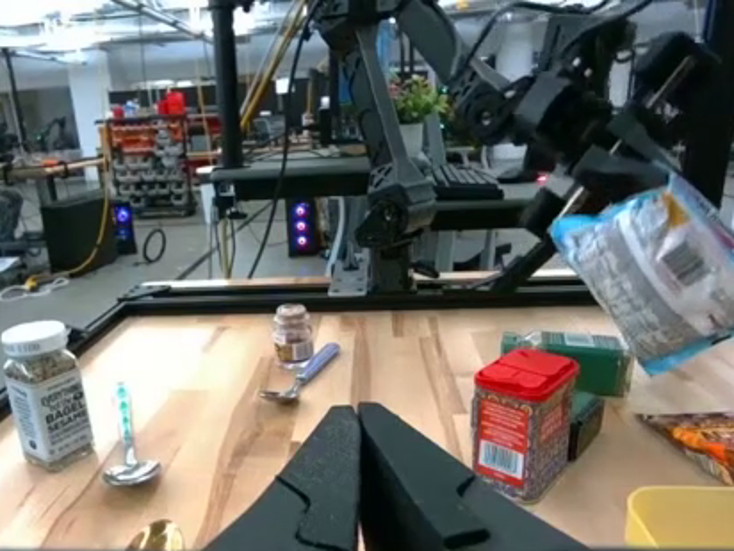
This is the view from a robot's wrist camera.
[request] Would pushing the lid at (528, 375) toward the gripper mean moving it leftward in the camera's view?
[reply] yes
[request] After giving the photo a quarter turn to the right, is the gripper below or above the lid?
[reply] above
